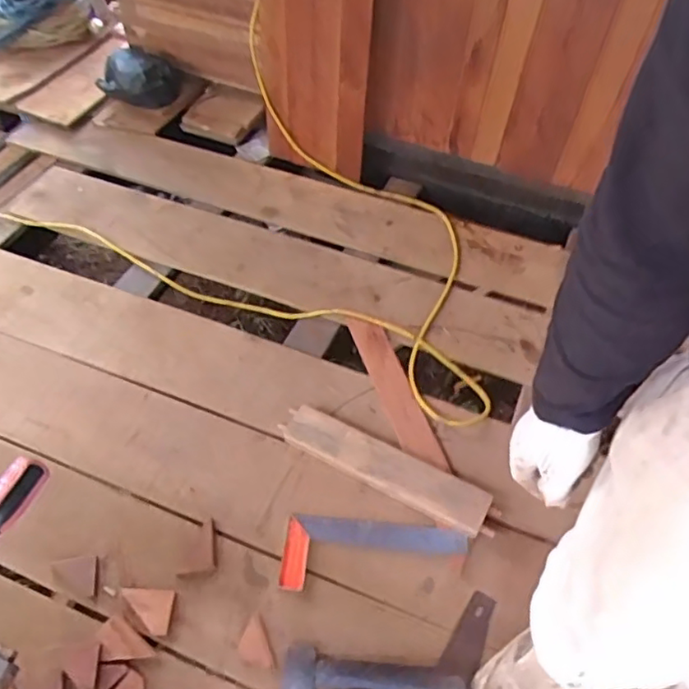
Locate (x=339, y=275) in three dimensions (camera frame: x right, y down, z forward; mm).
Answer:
(-12, -158, 1375)

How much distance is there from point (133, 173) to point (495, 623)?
53.58 inches

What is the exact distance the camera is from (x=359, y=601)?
956mm

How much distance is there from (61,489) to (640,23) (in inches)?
54.50

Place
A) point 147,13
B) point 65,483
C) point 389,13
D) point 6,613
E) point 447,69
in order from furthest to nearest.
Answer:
1. point 147,13
2. point 447,69
3. point 389,13
4. point 65,483
5. point 6,613

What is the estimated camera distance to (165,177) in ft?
5.187

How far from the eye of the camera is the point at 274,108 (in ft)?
4.800

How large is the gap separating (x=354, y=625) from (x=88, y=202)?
44.98 inches

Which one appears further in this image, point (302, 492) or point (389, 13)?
point (389, 13)

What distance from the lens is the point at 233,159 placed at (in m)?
1.631

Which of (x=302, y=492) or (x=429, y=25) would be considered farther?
(x=429, y=25)

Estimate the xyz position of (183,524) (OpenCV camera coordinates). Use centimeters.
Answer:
(-27.1, 30.3, 101.0)

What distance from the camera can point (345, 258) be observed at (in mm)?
1424

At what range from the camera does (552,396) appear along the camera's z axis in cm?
53.7

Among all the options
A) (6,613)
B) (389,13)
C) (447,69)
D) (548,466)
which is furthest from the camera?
(447,69)

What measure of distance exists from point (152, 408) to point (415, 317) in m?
0.583

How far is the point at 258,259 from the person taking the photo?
1.398 metres

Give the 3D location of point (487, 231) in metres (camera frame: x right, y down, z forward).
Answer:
(0.358, -0.283, 1.500)

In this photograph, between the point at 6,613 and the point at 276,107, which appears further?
the point at 276,107

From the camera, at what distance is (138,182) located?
5.222ft

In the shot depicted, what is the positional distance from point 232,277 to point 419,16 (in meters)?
0.694

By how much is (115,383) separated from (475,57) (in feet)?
3.379

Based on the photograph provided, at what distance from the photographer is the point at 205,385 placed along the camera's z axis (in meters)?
1.192
